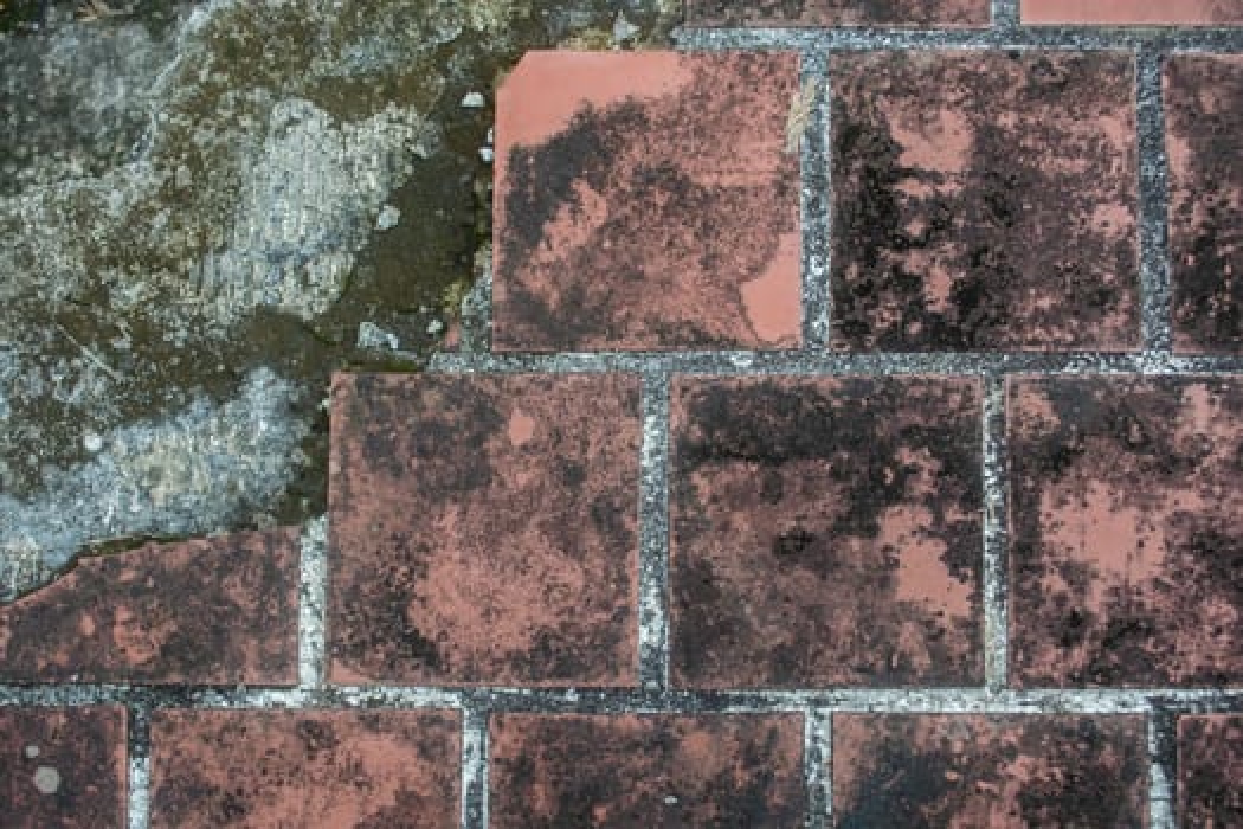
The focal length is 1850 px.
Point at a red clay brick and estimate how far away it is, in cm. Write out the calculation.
Location: (825, 531)
Edge pixels: (673, 593), (979, 470)
Size in the image = √((979 - 673)² + (593 - 470)²) = 330 px
Real size ≈ 21.3 cm
Depth = focal length · real size / size in the image = 1850 · 21.3 / 330 = 119.4 cm
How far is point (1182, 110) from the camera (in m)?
1.203
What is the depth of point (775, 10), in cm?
122.2
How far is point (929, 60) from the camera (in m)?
1.211
